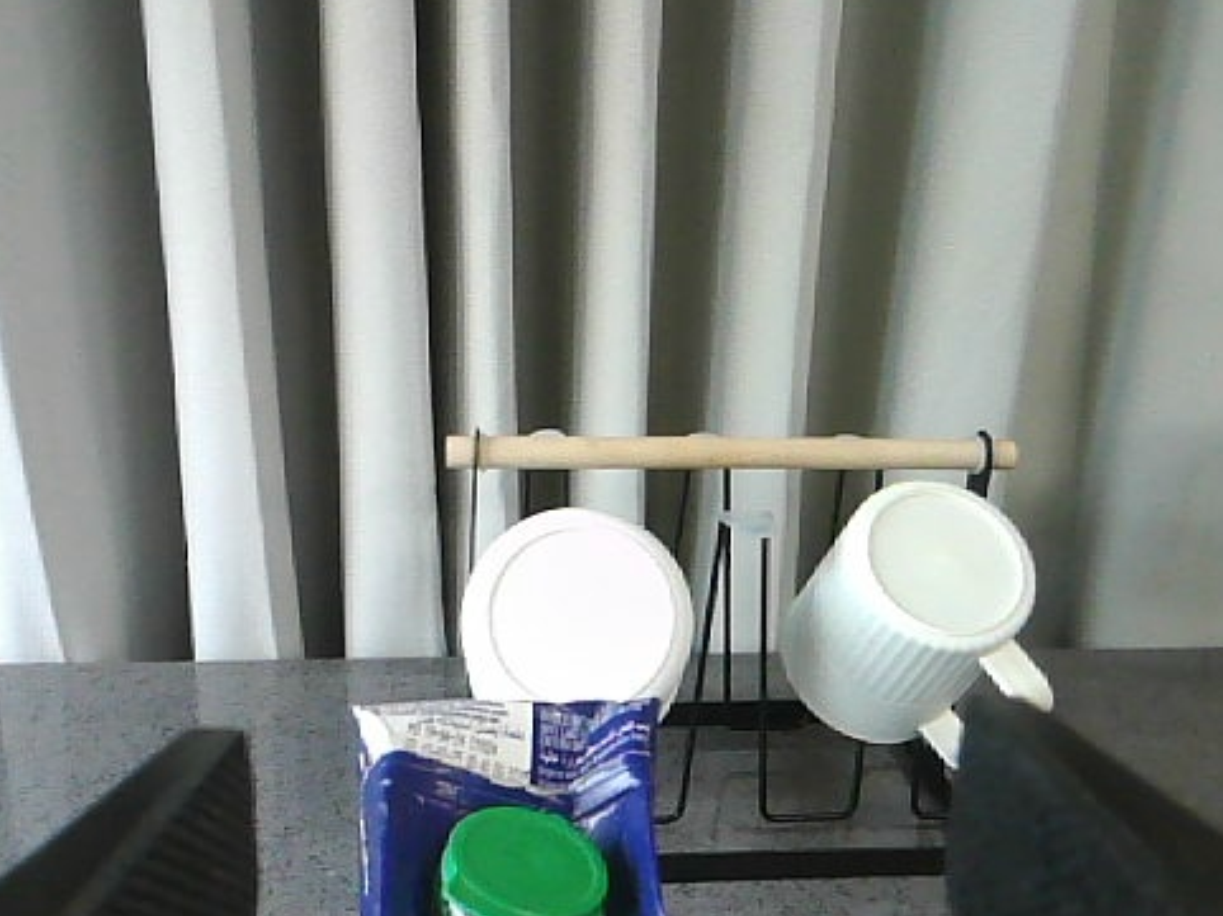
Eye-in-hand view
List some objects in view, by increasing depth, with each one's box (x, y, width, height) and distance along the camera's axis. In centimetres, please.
1. white mug: [459, 507, 234, 209], 45.6 cm
2. white mug: [779, 482, 274, 284], 48.2 cm
3. black dish rack: [449, 431, 568, 452], 64.8 cm

